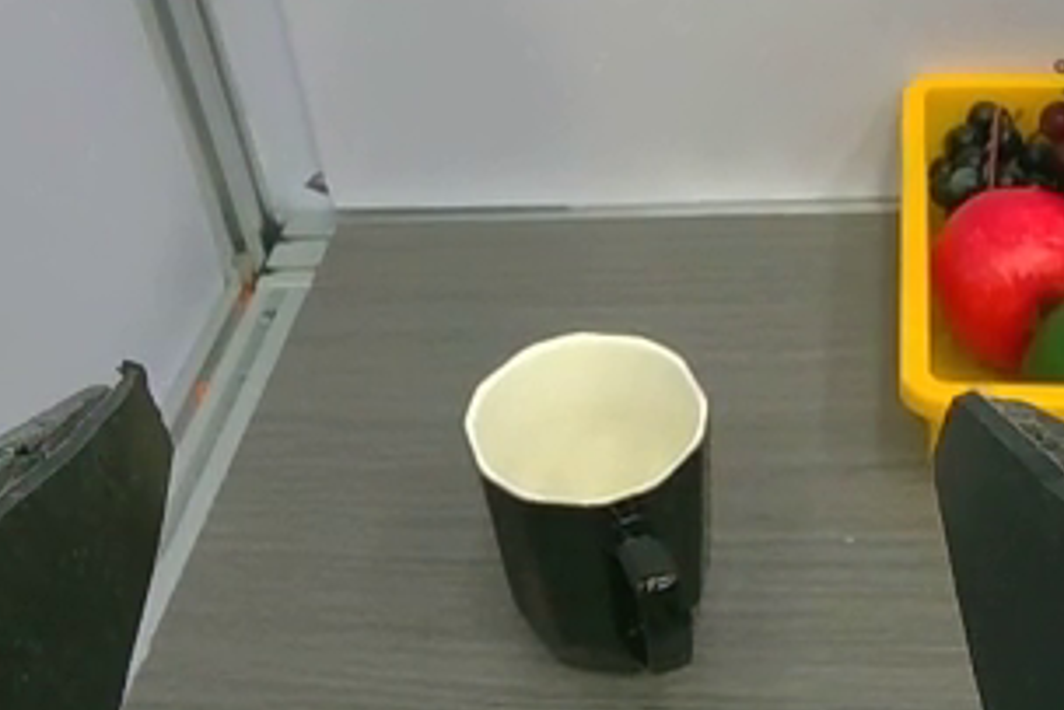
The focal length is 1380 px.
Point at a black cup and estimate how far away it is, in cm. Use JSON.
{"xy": [582, 431], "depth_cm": 51.0}
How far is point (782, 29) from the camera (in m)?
0.706
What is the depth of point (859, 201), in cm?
74.1
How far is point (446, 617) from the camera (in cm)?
54.5
